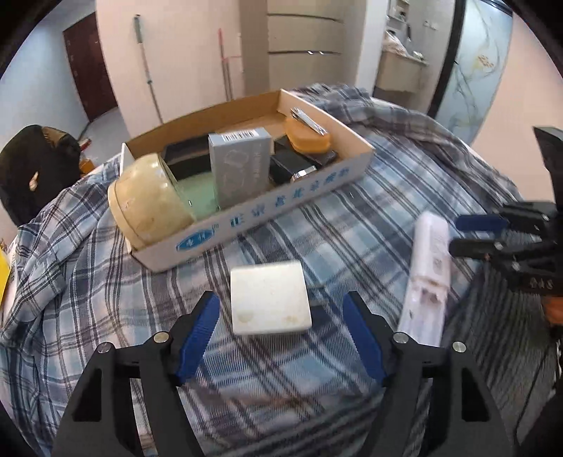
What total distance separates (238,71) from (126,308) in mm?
1670

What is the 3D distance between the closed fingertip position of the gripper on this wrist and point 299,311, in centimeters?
1.6

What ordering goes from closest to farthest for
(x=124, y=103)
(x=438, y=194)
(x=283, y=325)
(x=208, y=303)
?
1. (x=208, y=303)
2. (x=283, y=325)
3. (x=438, y=194)
4. (x=124, y=103)

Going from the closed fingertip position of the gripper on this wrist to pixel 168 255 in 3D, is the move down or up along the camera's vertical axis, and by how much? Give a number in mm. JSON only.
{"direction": "up", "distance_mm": 21}

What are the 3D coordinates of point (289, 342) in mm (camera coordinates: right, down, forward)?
(6, 72, 134)

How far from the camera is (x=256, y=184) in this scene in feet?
0.603

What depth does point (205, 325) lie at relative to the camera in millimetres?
89

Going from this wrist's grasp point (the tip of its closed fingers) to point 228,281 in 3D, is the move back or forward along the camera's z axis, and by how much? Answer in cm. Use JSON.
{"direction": "forward", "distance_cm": 2.7}

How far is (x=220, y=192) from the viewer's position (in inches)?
6.84

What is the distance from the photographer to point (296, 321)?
124 mm

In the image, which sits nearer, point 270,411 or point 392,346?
point 392,346

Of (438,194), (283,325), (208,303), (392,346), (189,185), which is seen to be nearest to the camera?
(392,346)

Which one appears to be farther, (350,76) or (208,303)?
(350,76)

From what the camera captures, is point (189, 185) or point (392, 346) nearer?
point (392, 346)

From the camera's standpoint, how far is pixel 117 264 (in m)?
0.161

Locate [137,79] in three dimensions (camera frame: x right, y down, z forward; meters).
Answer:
(-0.946, -1.041, 0.888)

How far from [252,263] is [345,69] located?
6.004 ft

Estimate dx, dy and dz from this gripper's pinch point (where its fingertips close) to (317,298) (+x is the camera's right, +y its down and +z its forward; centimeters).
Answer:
(2.7, 1.0, 2.2)

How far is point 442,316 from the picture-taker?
0.402ft

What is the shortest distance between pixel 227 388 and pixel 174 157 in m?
0.234

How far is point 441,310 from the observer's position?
0.126m

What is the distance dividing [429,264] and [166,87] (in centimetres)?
165.2

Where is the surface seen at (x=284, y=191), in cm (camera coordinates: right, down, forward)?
(0.3, -3.6, 16.6)

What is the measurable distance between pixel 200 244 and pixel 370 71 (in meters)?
1.890

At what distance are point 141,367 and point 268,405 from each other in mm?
93

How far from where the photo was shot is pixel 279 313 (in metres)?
0.126

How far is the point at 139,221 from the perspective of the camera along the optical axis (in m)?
0.117
